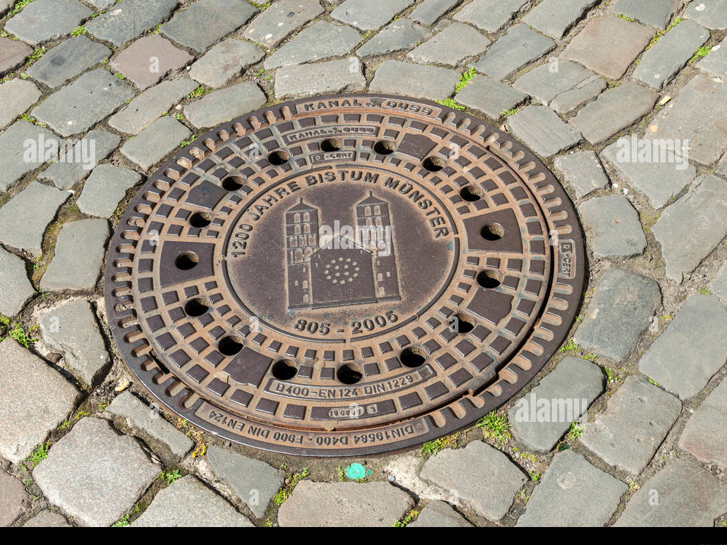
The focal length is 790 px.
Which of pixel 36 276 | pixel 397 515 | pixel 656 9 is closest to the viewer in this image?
pixel 397 515

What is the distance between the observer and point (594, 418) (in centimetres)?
297

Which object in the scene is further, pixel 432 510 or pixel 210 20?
pixel 210 20

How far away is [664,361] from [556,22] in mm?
2151

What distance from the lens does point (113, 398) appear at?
3141 millimetres

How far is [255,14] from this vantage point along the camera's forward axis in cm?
464

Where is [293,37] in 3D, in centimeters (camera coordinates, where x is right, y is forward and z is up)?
(-40, 448, 133)

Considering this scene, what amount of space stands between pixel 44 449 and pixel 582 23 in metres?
3.46

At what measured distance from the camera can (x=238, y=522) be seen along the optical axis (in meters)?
2.79

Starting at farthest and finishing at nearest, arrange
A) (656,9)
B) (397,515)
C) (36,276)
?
(656,9) > (36,276) > (397,515)

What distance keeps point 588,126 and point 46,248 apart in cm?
265

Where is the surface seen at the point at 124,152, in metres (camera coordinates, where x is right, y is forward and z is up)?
(-1.21, 3.99, 0.61)

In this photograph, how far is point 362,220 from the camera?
3517 mm

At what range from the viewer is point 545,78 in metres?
4.13

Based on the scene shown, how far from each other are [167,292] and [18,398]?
0.72 meters

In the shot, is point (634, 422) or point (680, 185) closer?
point (634, 422)

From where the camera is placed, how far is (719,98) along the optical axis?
393 centimetres

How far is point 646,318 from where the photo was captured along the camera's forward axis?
3.22 meters

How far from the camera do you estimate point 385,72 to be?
4.22m

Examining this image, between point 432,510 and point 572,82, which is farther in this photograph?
point 572,82

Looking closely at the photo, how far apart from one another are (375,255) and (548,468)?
3.70 ft

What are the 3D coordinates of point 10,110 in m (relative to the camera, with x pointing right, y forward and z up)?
(-1.89, 4.21, 0.87)

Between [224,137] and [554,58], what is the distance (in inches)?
70.6
